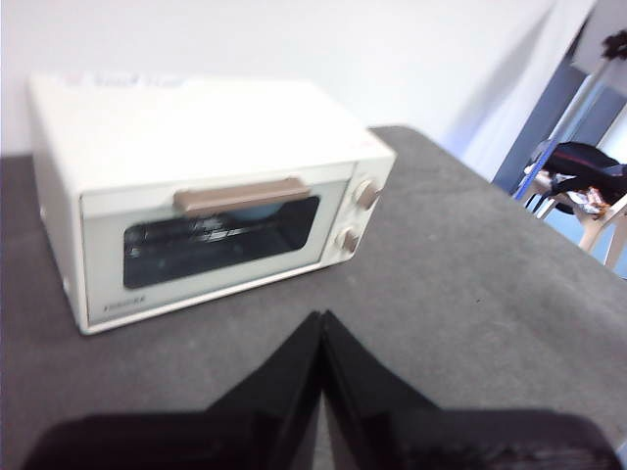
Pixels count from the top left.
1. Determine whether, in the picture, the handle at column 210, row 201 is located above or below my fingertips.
above
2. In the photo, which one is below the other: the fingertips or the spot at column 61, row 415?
the spot at column 61, row 415
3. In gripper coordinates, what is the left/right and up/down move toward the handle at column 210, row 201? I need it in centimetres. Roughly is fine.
10 centimetres to the left, 4 centimetres down
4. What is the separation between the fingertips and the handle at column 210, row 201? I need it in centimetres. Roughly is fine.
~30 centimetres
